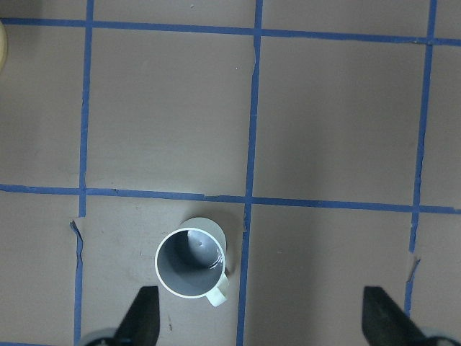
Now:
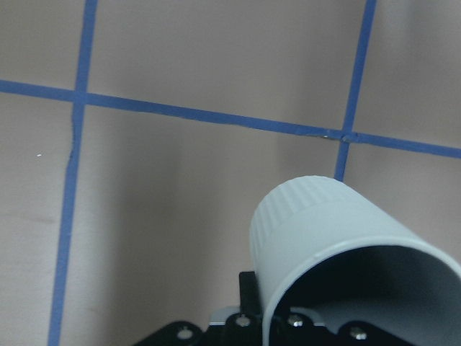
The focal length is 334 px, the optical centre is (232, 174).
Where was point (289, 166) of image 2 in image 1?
[391, 64]
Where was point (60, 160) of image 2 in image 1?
[248, 70]
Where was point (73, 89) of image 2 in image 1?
[253, 27]
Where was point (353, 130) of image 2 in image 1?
[434, 36]
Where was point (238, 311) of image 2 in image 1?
on the gripper
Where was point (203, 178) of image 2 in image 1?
[334, 76]
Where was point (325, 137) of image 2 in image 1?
[415, 42]
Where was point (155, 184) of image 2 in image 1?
[304, 81]
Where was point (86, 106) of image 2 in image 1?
[261, 37]
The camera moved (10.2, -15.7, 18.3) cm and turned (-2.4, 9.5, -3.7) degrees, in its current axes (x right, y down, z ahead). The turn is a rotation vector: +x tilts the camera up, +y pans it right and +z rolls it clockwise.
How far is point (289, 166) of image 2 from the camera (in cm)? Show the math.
In image 1: (391, 64)
Lens distortion: small
Corrected for the turn = (391, 64) rotated by (2.4, -9.5, 3.7) degrees = (336, 64)
Parallax in y = 64 - 166 = -102 px
Pixels from centre = 64 - 174 = -110 px
Depth = (focal length · move down - pixels from centre · move ahead) / parallax = (334 · (-15.7) - (-110) · 18.3) / (-102) = (-5243.8 - (-2013)) / (-102) = -3230.8 / (-102) = 31.7 cm
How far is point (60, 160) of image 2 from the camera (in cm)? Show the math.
In image 1: (248, 70)
Lens distortion: small
Corrected for the turn = (248, 70) rotated by (2.4, -9.5, 3.7) degrees = (200, 53)
Parallax in x = 200 - 60 = 140 px
Pixels from centre = 200 - 232 = -32 px
Depth = (focal length · move right - pixels from centre · move ahead) / parallax = (334 · 10.2 - (-32) · 18.3) / 140 = (3406.8 - (-585.6)) / 140 = 3992.4 / 140 = 28.5 cm
